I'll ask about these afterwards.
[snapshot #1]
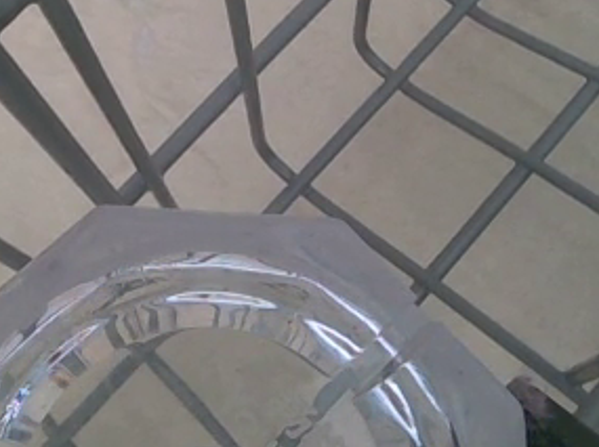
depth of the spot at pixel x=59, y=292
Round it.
3 inches

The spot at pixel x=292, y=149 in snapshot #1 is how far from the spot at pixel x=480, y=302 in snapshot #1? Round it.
3 inches

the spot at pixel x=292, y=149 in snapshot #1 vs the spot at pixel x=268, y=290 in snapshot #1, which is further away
the spot at pixel x=292, y=149 in snapshot #1

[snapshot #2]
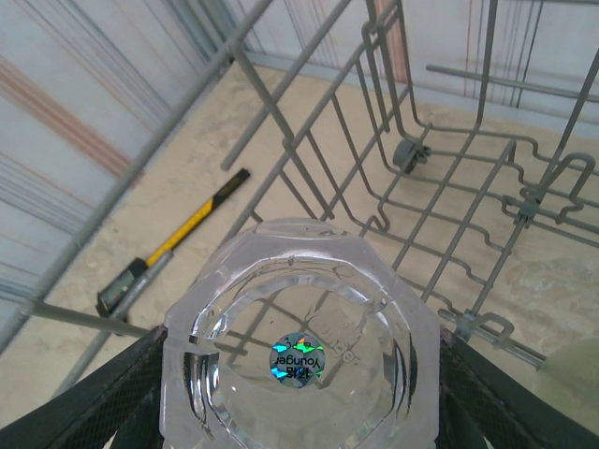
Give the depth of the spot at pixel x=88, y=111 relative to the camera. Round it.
19 inches

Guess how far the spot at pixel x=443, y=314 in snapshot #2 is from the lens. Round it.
10 inches

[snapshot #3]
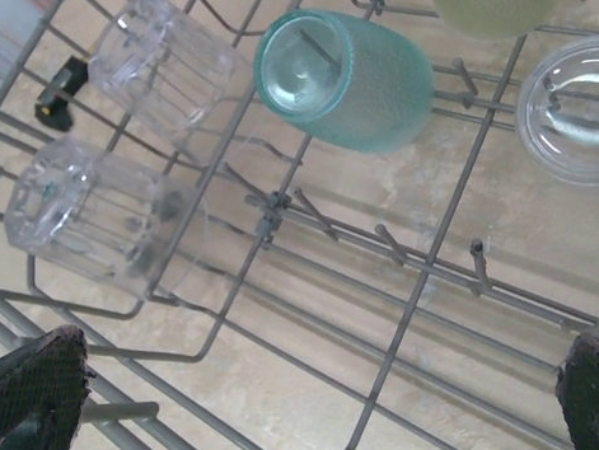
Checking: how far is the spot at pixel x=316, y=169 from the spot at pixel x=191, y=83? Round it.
4 inches

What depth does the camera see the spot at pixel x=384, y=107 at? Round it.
10 inches

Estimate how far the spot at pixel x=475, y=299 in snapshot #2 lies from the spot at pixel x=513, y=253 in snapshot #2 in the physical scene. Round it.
2 inches

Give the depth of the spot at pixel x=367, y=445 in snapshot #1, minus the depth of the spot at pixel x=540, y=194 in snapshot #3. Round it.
-8 inches

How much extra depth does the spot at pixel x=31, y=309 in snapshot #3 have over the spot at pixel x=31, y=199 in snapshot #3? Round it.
6 inches

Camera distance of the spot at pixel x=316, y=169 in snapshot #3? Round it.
14 inches

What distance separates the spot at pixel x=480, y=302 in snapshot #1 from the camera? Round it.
10 inches

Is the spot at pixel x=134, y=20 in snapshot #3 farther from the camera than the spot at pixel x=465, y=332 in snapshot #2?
yes

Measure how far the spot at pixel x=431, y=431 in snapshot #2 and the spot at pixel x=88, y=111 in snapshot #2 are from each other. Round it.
21 inches

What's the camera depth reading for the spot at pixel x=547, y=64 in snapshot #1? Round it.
10 inches

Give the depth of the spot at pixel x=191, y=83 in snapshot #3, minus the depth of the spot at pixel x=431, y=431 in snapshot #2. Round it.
9 inches

